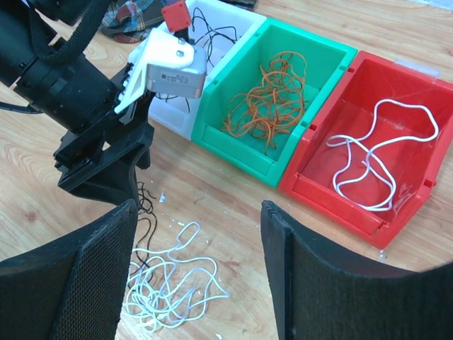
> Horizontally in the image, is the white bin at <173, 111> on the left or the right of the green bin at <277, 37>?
left
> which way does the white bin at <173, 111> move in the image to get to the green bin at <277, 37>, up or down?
up
